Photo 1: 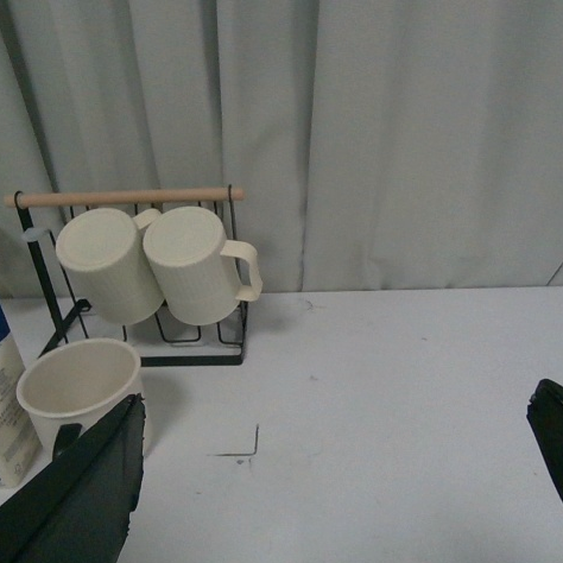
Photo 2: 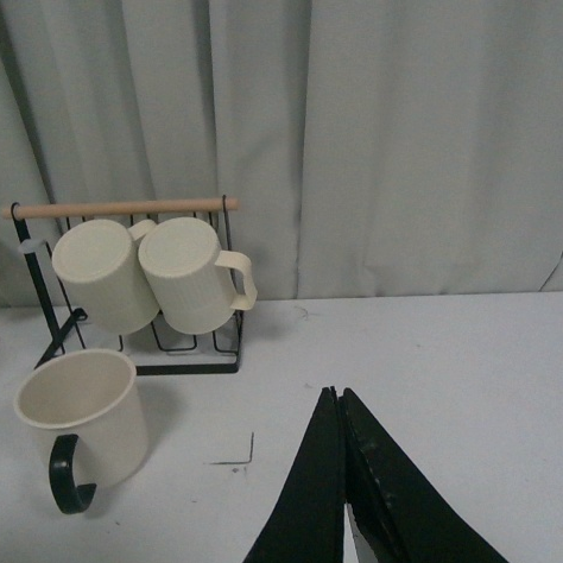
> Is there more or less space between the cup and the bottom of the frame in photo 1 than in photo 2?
more
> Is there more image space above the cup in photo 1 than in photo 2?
no
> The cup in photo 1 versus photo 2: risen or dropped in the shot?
risen
